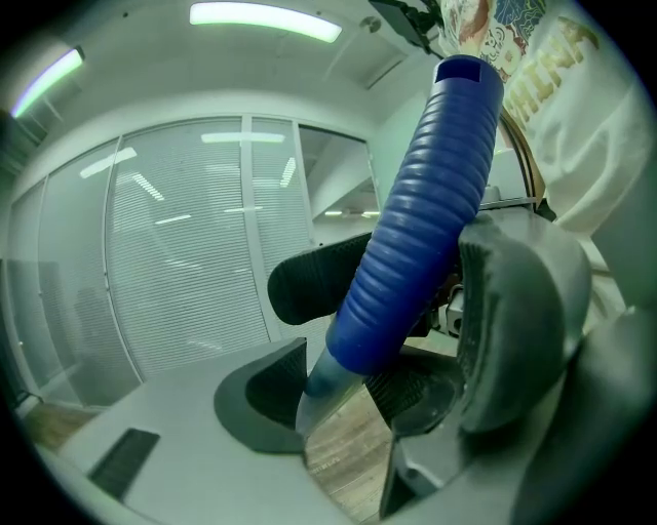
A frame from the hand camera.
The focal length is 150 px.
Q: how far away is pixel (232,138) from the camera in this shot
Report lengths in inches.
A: 38.3 in.
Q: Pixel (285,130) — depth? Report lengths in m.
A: 1.187 m.
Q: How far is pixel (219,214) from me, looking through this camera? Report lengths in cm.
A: 96.9 cm.
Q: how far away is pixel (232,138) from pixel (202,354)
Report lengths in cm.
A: 175.5 cm.
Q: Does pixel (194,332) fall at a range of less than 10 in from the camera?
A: No.
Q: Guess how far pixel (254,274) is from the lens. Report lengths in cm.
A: 107.9 cm.
